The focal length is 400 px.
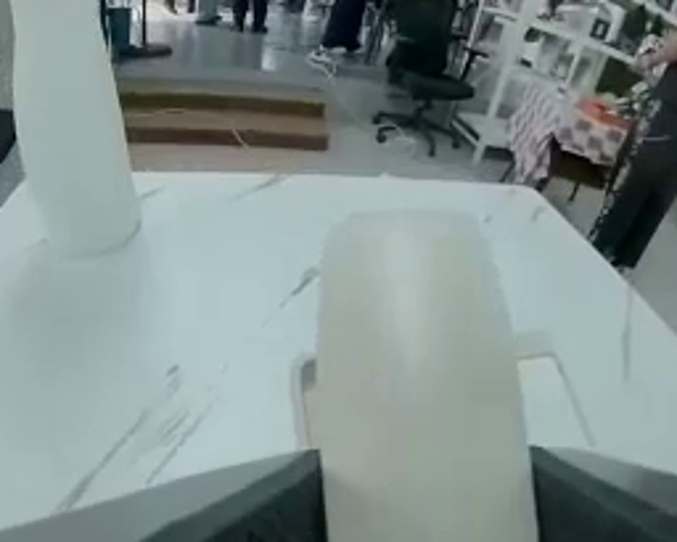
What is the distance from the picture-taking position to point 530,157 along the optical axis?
1.830 meters

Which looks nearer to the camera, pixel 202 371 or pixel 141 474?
pixel 141 474

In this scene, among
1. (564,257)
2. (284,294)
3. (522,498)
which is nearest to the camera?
(522,498)

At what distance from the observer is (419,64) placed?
8.519ft

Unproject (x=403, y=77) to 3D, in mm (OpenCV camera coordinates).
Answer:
(391, -1279, 2455)

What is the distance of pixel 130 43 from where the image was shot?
2741 millimetres

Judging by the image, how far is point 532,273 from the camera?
40.0cm

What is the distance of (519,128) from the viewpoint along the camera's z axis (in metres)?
2.079

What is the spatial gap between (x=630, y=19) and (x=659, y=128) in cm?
194.0

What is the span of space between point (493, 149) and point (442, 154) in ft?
1.331

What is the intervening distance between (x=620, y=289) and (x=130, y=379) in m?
0.491

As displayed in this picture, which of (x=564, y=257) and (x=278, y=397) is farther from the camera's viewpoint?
(x=564, y=257)

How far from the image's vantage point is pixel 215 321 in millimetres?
310

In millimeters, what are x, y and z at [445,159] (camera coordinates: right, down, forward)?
(719, -774, 2617)

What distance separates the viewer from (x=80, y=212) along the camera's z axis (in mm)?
340

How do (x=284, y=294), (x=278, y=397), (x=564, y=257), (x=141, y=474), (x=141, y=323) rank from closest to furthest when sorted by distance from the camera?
(x=141, y=474)
(x=278, y=397)
(x=141, y=323)
(x=284, y=294)
(x=564, y=257)

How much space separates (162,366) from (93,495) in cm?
9.6

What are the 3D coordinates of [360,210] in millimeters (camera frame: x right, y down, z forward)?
(25, -70, 455)

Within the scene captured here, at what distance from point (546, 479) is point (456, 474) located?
0.020m

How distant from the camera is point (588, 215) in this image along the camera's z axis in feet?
7.481

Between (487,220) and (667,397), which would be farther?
(487,220)

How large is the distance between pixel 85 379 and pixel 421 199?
40.2cm

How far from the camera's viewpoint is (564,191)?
247.6 centimetres
